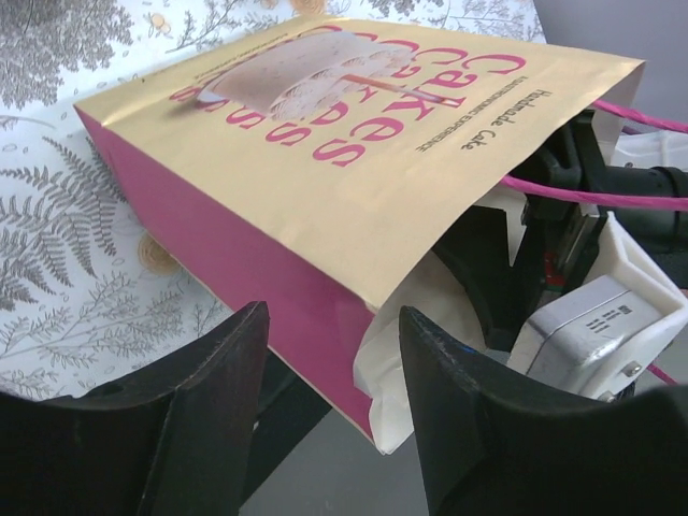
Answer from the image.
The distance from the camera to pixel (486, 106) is 18 centimeters.
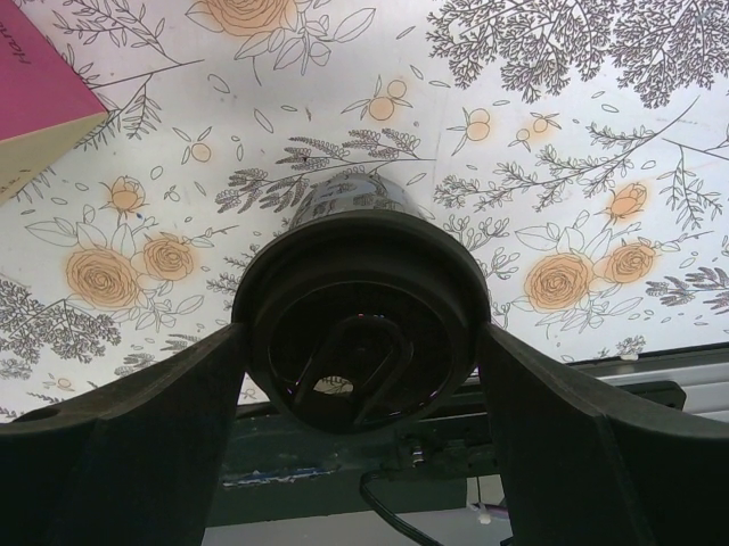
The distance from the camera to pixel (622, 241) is 25 centimeters.
